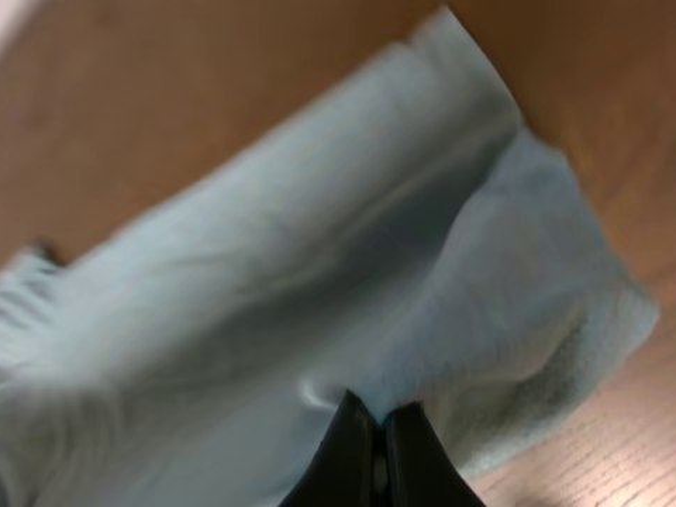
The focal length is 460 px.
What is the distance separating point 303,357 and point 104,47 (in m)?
0.36

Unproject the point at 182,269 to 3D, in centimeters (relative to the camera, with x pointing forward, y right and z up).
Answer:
(42.8, -14.0, -1.5)

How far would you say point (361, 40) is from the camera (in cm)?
35.8

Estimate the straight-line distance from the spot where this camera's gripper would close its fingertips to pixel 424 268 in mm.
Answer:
252

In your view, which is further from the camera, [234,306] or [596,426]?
[234,306]

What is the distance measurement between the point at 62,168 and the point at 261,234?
0.26 meters

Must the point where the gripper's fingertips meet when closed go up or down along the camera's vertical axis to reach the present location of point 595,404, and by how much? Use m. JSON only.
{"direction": "down", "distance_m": 0.068}

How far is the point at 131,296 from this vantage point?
45.6 cm

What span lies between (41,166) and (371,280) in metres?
0.39

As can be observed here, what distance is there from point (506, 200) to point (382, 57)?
149mm

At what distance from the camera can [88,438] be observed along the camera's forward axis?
1.604ft

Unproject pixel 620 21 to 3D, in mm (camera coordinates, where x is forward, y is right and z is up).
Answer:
(282, 185, 152)

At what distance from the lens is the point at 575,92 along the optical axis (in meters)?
0.29

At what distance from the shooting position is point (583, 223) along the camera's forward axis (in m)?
0.29

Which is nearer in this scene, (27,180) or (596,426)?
(596,426)

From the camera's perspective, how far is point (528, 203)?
30.0cm

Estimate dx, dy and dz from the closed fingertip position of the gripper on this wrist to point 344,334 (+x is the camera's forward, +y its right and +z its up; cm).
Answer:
(27.7, -0.2, -3.1)

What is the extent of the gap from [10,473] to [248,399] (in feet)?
1.07

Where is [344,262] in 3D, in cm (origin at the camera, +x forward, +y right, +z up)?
(36.8, 0.6, -0.7)

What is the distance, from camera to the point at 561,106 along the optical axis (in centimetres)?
29.8

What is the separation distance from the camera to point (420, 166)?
13.30 inches

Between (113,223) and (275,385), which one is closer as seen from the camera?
(275,385)

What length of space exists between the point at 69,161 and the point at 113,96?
0.09m

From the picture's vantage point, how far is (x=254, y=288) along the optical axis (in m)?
0.40

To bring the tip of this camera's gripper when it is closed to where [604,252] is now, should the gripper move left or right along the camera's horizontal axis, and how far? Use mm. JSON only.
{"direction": "right", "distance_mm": 168}

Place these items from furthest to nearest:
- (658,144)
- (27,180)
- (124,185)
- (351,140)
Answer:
1. (27,180)
2. (124,185)
3. (351,140)
4. (658,144)

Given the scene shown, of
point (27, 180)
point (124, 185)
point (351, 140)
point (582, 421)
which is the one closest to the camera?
point (582, 421)
